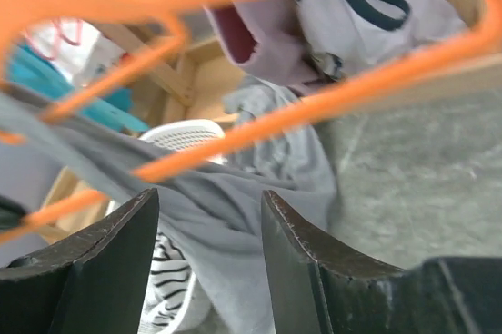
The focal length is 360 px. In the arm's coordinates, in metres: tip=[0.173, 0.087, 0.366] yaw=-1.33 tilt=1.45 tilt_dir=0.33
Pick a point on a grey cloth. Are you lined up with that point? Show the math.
Grey cloth: pixel (210, 203)
Going straight down, the gripper lands at: (406, 304)
Offset right in the image ≈ -0.073 m
Offset up in the image ≈ 0.048 m
Image right, in the arm's axes = (cos(yaw), sin(yaw)) = (cos(-1.33), sin(-1.33)) = (0.238, -0.971)
Image up, in the arm's axes = (-sin(yaw), cos(yaw)) = (0.971, 0.238)
Move = offset right · image right + offset up · image up = -0.073 · (0.238, -0.971) + 0.048 · (0.971, 0.238) = (0.029, 0.082) m
Goal = tip + move = (0.173, 0.087) + (0.029, 0.082) = (0.202, 0.169) m
Distance to move = √(0.029² + 0.082²) = 0.087 m
Lined up (within 0.02 m)? 0.087 ≥ 0.02, so no
